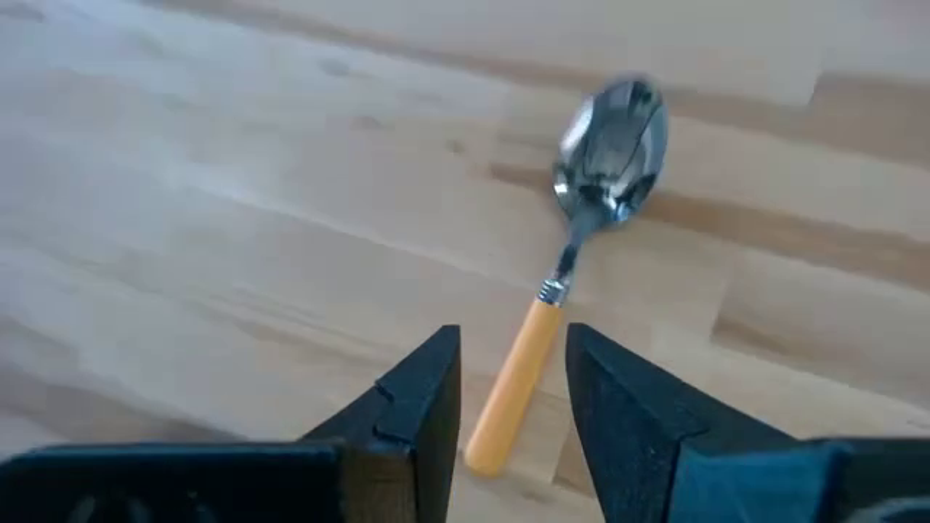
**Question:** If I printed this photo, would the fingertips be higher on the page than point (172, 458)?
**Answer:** yes

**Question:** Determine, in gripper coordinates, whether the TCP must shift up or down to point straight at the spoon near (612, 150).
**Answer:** up

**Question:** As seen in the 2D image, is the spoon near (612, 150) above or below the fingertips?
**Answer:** above

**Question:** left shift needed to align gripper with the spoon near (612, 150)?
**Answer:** no

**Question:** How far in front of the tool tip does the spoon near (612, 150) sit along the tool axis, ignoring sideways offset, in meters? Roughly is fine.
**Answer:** about 0.10 meters

